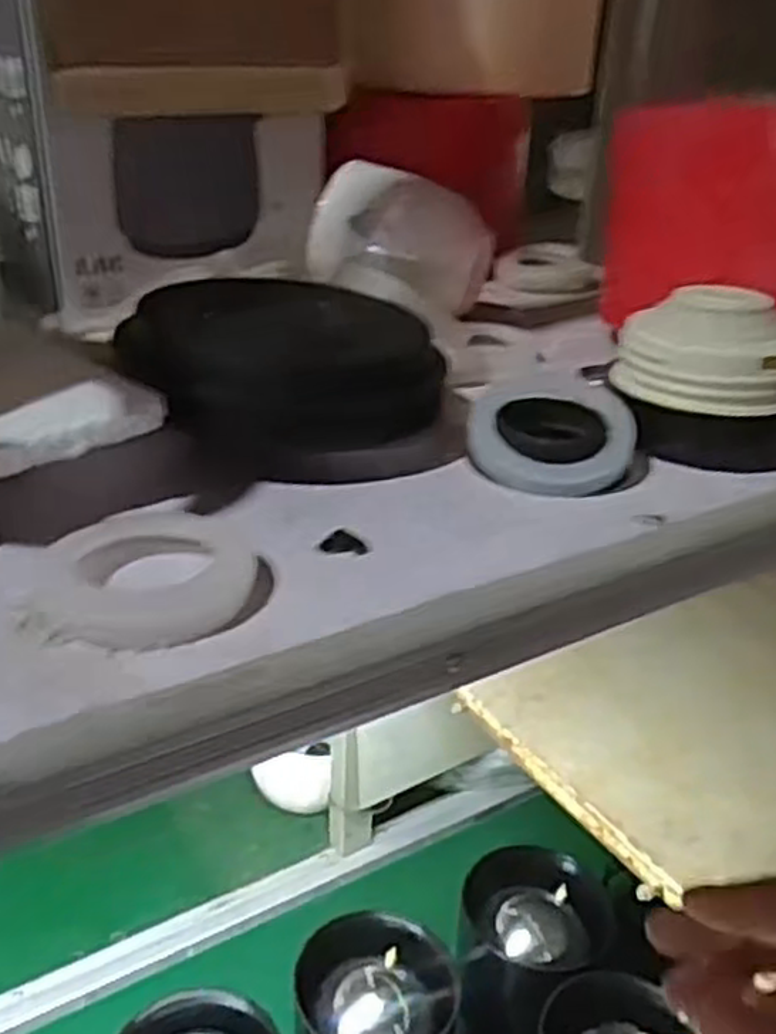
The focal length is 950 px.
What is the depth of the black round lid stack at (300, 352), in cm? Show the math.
Edges: (113, 344), (445, 380)
Physical span ≈ 12.4 cm
Span in pixels = √((445 - 113)² + (380 - 344)²) = 334 px
Distance from the camera = focal length · physical span / span in pixels = 950 · 12.4 / 334 = 35.3 cm
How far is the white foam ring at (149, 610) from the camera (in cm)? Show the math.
Edges: (34, 580), (257, 580)
Physical span ≈ 6.1 cm
Span in pixels = 257 - 34 = 223 px
Distance from the camera = focal length · physical span / span in pixels = 950 · 6.1 / 223 = 26.0 cm
